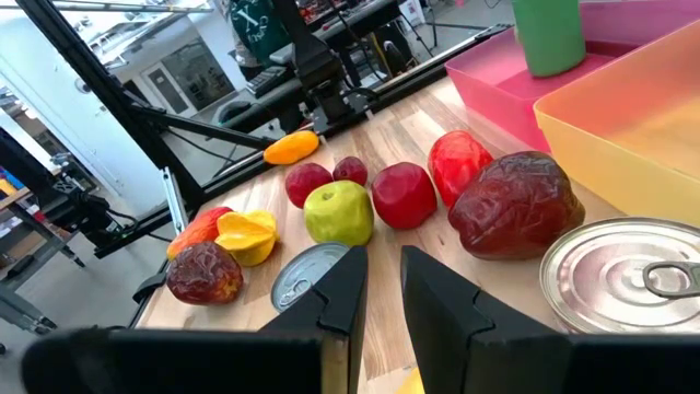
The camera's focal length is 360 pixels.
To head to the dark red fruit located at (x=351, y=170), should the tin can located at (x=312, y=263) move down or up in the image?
up
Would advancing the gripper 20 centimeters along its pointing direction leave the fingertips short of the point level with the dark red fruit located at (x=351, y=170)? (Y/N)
Y
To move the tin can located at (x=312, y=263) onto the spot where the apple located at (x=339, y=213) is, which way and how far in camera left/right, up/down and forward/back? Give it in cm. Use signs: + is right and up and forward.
(2.6, 4.8, 1.0)
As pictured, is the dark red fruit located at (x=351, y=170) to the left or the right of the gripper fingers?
left
